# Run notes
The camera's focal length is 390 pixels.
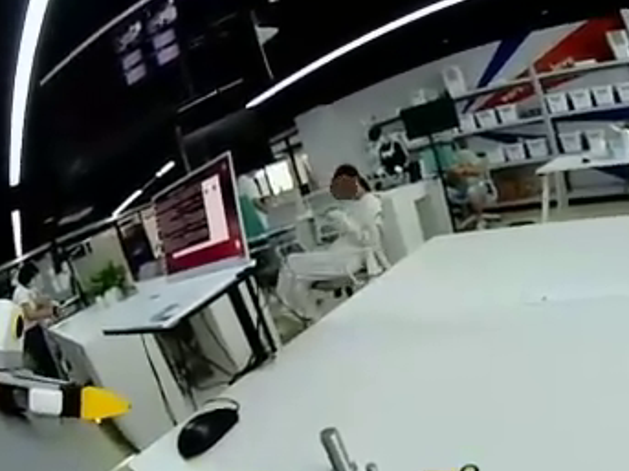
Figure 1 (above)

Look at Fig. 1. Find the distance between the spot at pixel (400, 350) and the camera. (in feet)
2.0
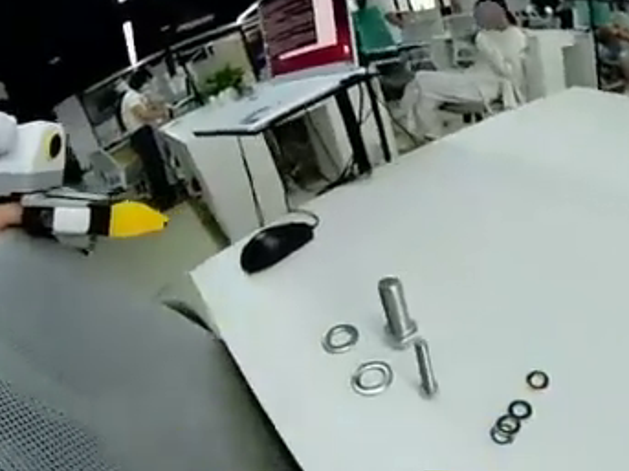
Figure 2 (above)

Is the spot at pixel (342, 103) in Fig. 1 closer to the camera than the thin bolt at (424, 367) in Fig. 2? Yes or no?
No
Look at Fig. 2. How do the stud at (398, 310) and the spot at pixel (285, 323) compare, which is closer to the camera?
stud at (398, 310)
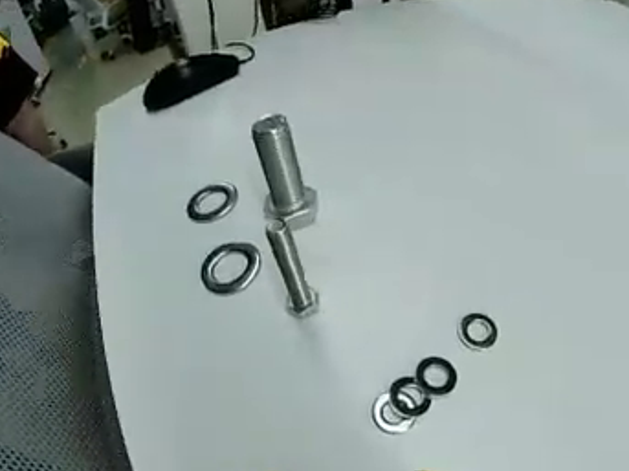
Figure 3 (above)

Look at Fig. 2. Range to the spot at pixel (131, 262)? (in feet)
9.5
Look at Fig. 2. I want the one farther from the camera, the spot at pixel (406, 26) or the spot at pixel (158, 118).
spot at pixel (158, 118)
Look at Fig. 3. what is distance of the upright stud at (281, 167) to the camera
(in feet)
0.7
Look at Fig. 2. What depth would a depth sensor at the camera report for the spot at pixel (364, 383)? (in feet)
1.0
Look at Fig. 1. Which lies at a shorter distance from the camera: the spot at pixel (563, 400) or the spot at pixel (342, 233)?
spot at pixel (563, 400)
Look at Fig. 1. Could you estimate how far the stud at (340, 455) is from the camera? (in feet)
1.1
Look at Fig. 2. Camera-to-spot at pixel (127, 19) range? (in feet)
12.9
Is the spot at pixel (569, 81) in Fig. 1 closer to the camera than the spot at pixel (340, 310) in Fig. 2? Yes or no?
No
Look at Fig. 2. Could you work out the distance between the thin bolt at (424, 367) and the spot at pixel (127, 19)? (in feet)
17.3
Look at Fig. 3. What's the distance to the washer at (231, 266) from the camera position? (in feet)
0.7
